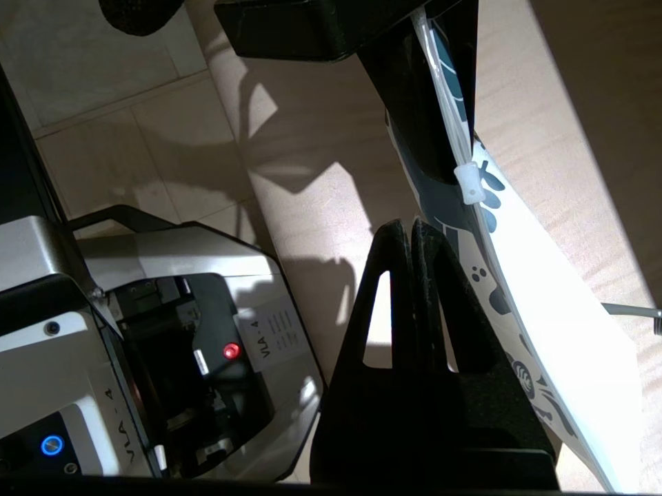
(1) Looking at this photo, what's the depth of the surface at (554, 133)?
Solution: 11.1 inches
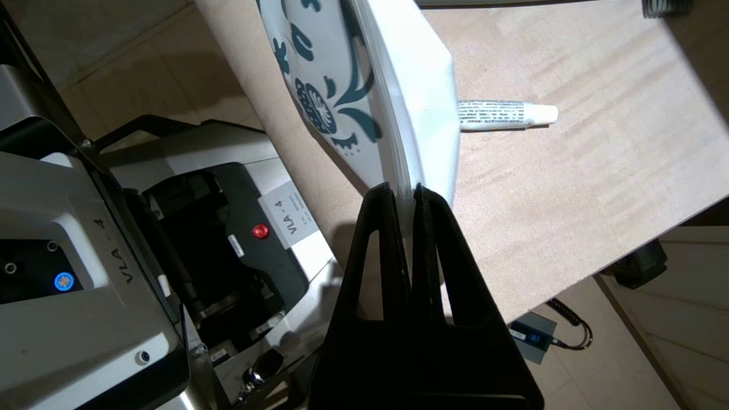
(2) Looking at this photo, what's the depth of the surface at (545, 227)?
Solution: 8.1 inches
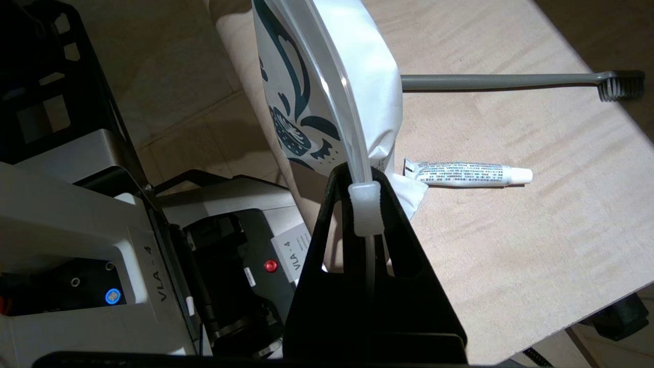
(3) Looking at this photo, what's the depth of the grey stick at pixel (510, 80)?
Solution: 8.4 inches
